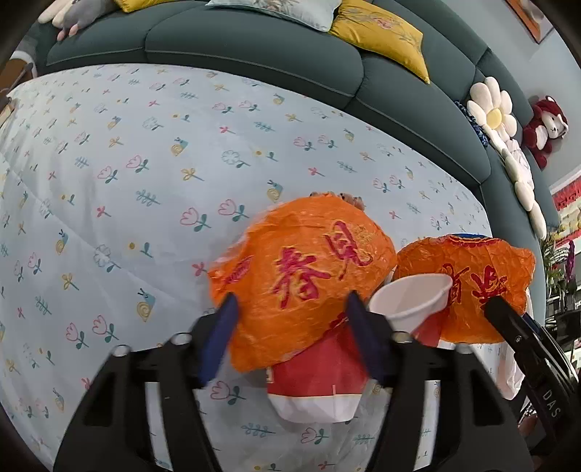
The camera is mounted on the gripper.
> How far away does pixel (316,353) sit from the point where this was shot, in cm? Roughly is fine.
12
> Going by depth from the camera, is pixel (314,373) the nearer one relative to the floral tablecloth @ (145,182)? Reply YES or NO.
YES
> If I'm looking through this camera, how far away is pixel (390,355), in cm? Roughly is fine.
7
> For this photo, is pixel (125,213) or pixel (373,131) closer to the camera?
pixel (125,213)
> How long would a straight line from the floral tablecloth @ (145,182) to pixel (388,174) be, in cm? Roughly is fine.
26
